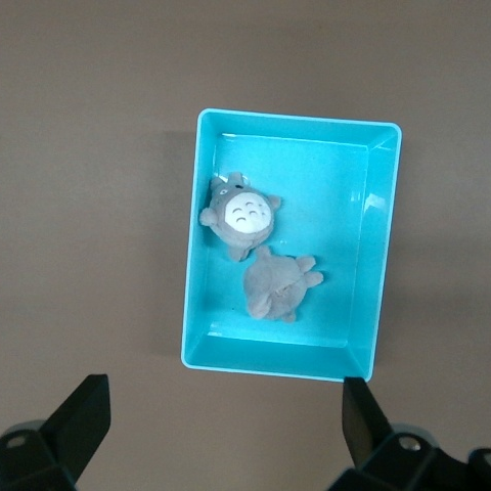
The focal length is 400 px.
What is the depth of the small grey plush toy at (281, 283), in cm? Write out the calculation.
Actual span: about 8.4 cm
Opposite edges: (274, 318), (288, 257)
Span in the image = sqrt((288 - 274)^2 + (318 - 257)^2) = 63 px
Distance = focal length * actual span / span in the image = 400 * 8.4 / 63 = 53.3 cm
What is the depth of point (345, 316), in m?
0.594
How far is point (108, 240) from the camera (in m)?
0.588
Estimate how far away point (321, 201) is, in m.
0.576
